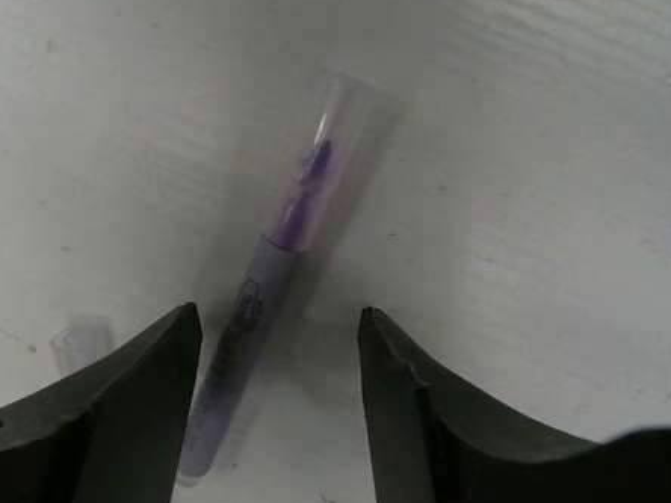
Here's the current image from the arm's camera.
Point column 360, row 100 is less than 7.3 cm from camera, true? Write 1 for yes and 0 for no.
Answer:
0
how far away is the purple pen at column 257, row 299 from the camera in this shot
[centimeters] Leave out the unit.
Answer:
14.7
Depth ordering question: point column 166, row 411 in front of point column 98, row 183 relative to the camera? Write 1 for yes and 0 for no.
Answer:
1
